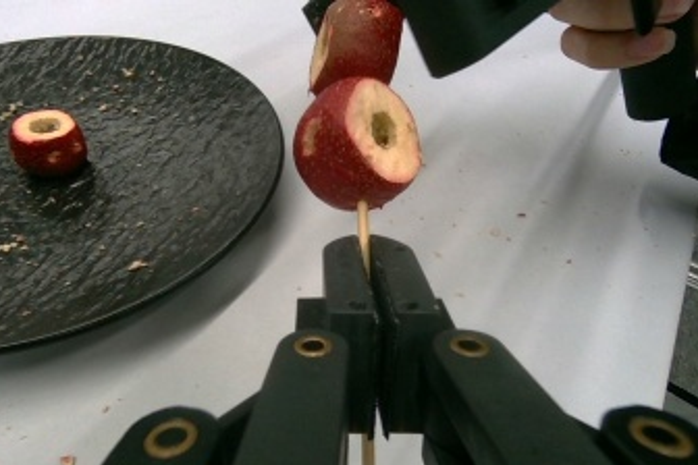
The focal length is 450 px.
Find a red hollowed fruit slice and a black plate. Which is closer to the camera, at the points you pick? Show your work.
Red hollowed fruit slice: pixel (356, 138), depth ~ 8.3 cm
Black plate: pixel (11, 250), depth ~ 17.2 cm
Comparison: 8.3 < 17.2
Answer: red hollowed fruit slice
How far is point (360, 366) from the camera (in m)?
0.08
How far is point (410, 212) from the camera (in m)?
0.22
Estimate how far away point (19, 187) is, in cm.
19.6
